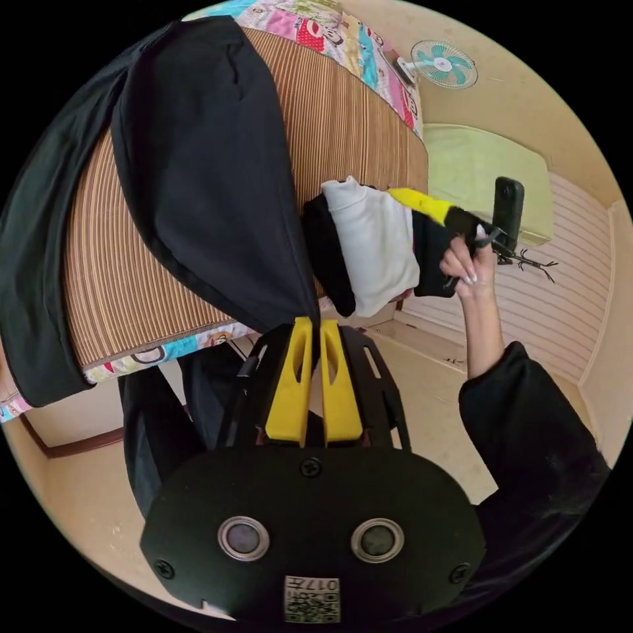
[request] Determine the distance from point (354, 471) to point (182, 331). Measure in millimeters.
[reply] Roughly 311 millimeters in a straight line.
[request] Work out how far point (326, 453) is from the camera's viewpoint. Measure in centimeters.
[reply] Roughly 5.0 centimeters.
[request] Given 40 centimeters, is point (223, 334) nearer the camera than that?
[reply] Yes
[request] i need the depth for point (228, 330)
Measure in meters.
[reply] It's about 0.305 meters away.
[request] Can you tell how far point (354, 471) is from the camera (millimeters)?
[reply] Point (354, 471) sits about 44 millimeters away.
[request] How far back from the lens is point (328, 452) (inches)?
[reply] Estimated at 2.0 inches.
